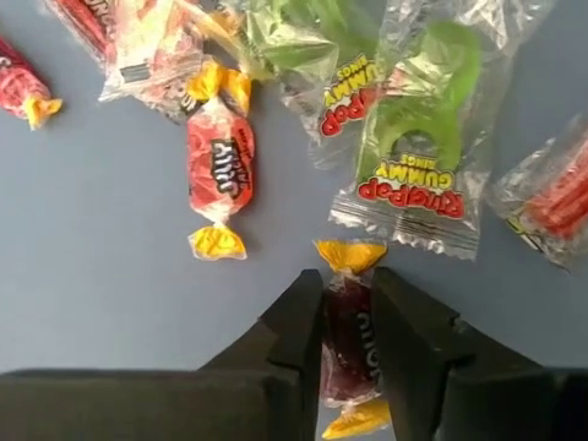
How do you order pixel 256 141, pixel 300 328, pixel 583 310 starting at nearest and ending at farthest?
pixel 300 328, pixel 583 310, pixel 256 141

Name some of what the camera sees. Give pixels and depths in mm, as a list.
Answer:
- dark red sweet (347, 343): 104 mm

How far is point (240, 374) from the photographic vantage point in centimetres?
3.6

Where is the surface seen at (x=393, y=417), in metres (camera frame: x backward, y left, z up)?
(-0.085, -0.022, -0.043)

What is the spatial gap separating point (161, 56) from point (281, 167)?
0.050 m

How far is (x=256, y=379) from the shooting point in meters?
0.035

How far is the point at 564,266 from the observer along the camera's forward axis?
0.094 metres

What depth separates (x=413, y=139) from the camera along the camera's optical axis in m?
0.098

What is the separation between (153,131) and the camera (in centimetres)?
12.6

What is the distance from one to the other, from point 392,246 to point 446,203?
18mm

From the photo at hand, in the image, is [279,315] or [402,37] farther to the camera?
[402,37]

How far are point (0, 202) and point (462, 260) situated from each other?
15.3 cm

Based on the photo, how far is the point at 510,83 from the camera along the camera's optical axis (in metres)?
0.097

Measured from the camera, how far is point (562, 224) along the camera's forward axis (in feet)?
0.306

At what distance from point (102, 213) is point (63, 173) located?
0.021m

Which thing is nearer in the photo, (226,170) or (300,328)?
(300,328)

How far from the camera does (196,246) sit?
11.8 cm

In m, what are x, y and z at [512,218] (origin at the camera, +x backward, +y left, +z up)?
(-0.097, -0.055, 0.000)
